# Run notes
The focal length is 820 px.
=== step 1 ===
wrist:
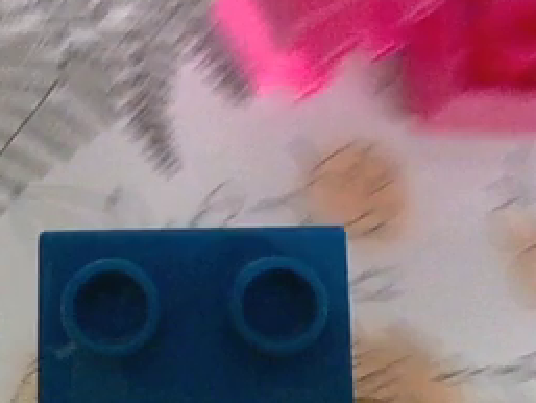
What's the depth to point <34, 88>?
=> Along the camera's viewing axis, point <34, 88> is 14.4 centimetres out.
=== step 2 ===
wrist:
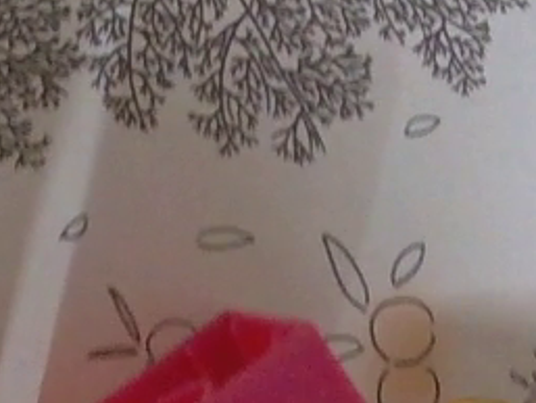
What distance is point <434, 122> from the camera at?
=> The image puts point <434, 122> at a depth of 11.8 centimetres.
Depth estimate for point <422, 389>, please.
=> Point <422, 389> has a depth from the camera of 11.4 centimetres.
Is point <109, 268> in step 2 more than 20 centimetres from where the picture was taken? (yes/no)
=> no
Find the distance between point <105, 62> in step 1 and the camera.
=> Looking through the camera, point <105, 62> in step 1 is about 14.8 centimetres away.
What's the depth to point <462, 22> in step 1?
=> From the lens, point <462, 22> in step 1 is about 13.9 centimetres away.
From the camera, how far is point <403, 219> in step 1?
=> Relative to the camera, point <403, 219> in step 1 sits at a depth of 15.2 centimetres.
